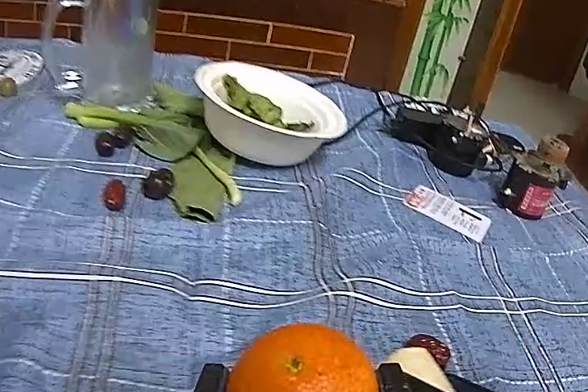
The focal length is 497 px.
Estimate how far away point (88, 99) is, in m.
0.473
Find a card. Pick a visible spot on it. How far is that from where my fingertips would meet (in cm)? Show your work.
Where the fingertips would meet: pixel (301, 377), depth ≈ 13.1 cm
Card: pixel (448, 214), depth ≈ 47.2 cm
Forward = object depth − fingertip depth = 47.2 − 13.1 = 34.1 cm
Right of the fingertips ≈ 14.4 cm
Down from the fingertips ≈ -6.8 cm
Straight-line distance = √(forward² + right² + down²) = √(34.1² + 14.4² + (-6.8)²) = 37.6 cm
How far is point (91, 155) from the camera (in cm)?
42.1
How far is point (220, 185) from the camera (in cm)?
41.9
